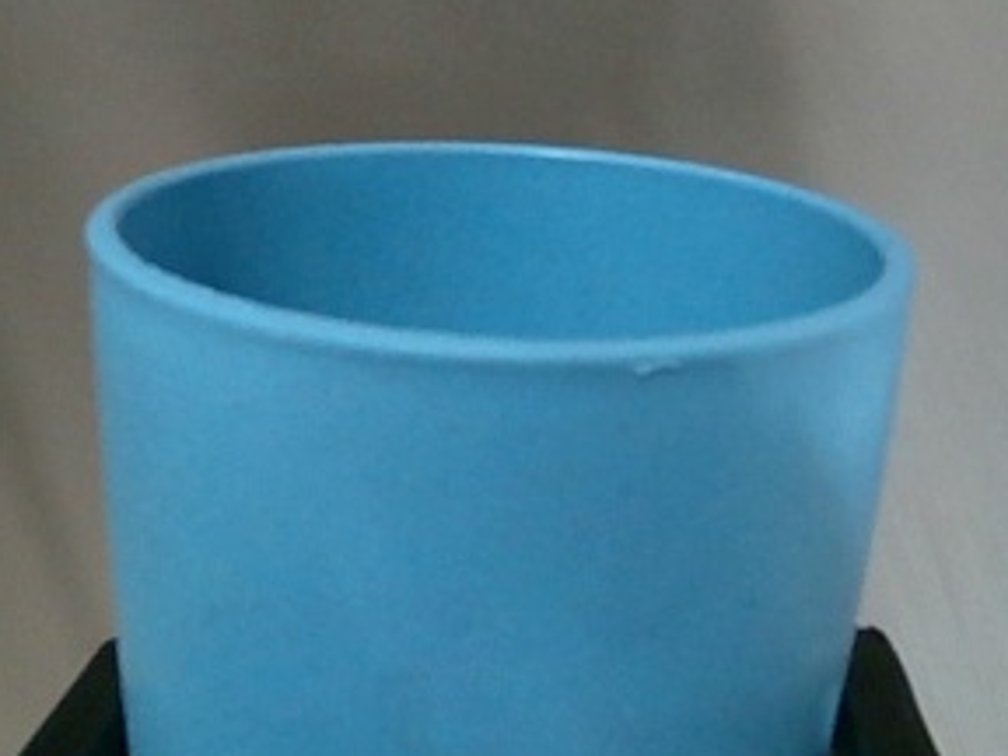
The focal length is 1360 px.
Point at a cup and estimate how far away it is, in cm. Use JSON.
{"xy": [495, 435], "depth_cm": 10.3}
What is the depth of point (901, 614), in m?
0.266
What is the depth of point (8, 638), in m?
0.280
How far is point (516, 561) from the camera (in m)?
0.107
